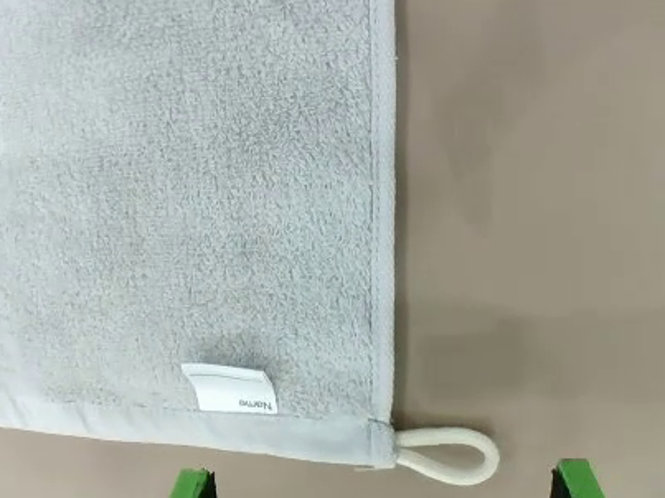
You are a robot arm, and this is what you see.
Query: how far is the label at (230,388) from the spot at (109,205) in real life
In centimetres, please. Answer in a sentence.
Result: The estimated distance from the label at (230,388) to the spot at (109,205) is 7.8 centimeters.
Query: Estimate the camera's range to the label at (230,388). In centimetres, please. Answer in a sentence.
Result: The label at (230,388) lies at roughly 21.0 centimeters from the camera.
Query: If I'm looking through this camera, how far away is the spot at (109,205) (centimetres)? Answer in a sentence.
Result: The distance from the camera to the spot at (109,205) is 19.9 centimeters.
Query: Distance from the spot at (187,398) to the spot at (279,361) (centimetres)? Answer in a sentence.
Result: Measured in 3D, the distance from the spot at (279,361) to the spot at (187,398) is 4.1 centimeters.
